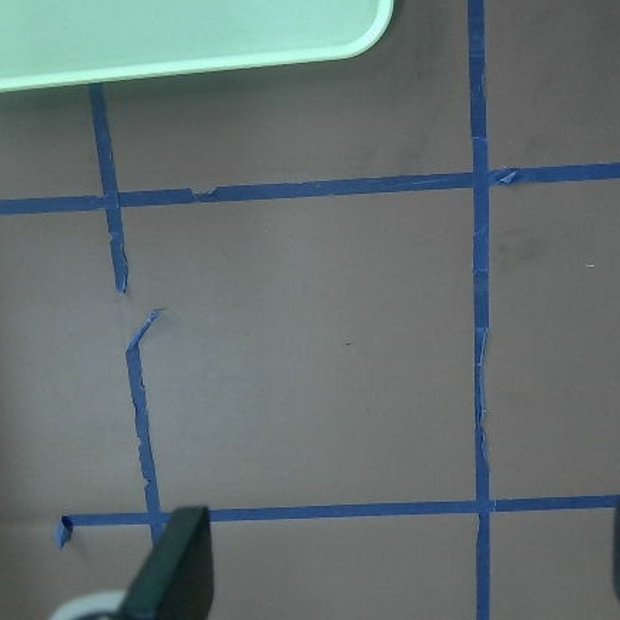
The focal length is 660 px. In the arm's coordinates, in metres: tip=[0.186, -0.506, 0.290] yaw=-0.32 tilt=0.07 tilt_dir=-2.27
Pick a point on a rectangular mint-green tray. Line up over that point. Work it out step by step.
Rectangular mint-green tray: at (3, 13)
Where the gripper would land: (391, 293)
Gap right in the image ≈ -0.237 m
Gap up in the image ≈ 0.184 m
Image right, in the arm's axes = (cos(yaw), sin(yaw)) = (cos(-0.32), sin(-0.32)) = (0.949, -0.315)
Image up, in the arm's axes = (-sin(yaw), cos(yaw)) = (0.315, 0.949)
Move = gap right · image right + gap up · image up = -0.237 · (0.949, -0.315) + 0.184 · (0.315, 0.949) = (-0.167, 0.249) m
New position = tip + move = (0.186, -0.506) + (-0.167, 0.249) = (0.019, -0.257) m
Distance to move = √((-0.167)² + 0.249²) = 0.300 m
Lined up to begin with (within 0.02 m)? 0.300 ≥ 0.02, so no
